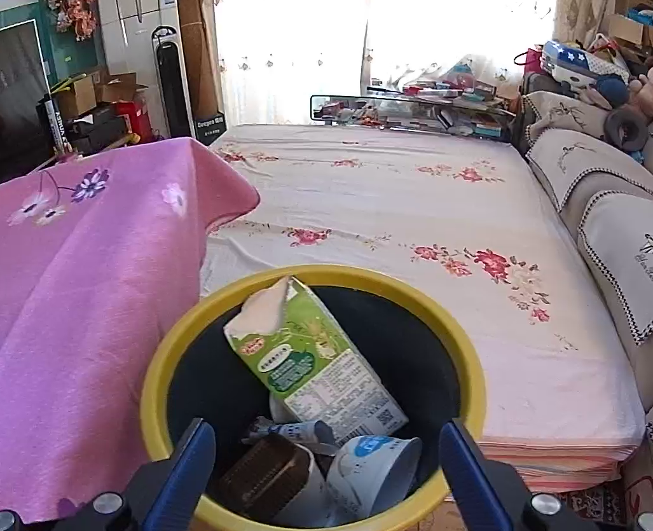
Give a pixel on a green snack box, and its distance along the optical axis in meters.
318,355, 0.31 metres
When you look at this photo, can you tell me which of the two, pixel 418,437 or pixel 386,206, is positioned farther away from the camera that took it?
Pixel 386,206.
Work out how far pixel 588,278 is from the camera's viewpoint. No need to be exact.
1.08 metres.
